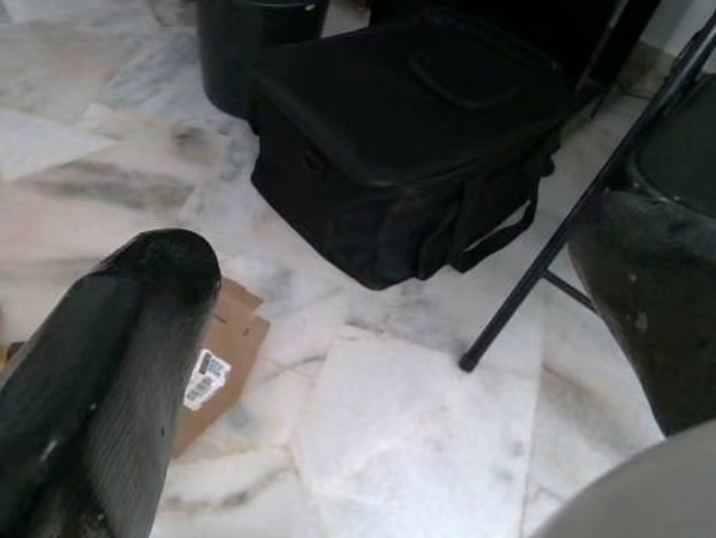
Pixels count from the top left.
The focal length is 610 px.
lens-to-point [104, 84] distance:
115cm.
point [217, 441] camera distance:
76cm.
camera-to-point [501, 478] distance:
81cm.
depth reading for point [134, 325]:
7cm.
point [480, 478] depth (from camera):
80cm.
